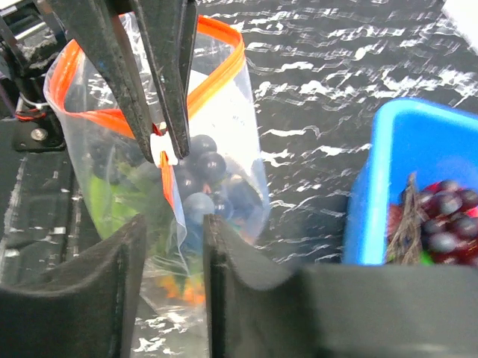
The forward distance from the fingertips along the approach axis to the blue bin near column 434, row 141 is 17.0 cm.
Compared with the fingertips, the blue bin sits off to the side by 27.5 cm to the right.
